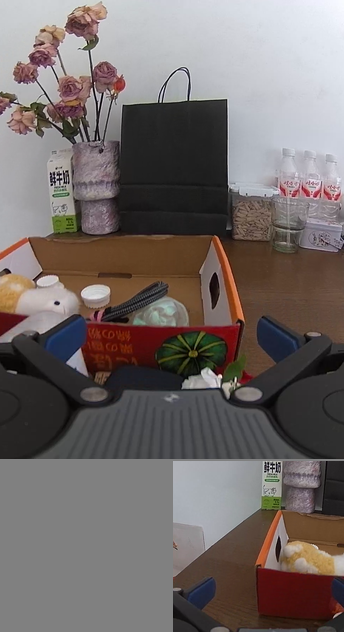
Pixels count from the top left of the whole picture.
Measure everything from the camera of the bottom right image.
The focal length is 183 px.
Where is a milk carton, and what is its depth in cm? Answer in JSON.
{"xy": [272, 477], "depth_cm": 63.0}
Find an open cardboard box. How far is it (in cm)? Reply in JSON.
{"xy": [290, 596], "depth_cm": 18.8}
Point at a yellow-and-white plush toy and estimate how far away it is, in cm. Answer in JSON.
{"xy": [324, 561], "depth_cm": 22.3}
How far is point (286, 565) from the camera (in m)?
0.272
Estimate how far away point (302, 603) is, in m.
0.189
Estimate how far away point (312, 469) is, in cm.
56.8
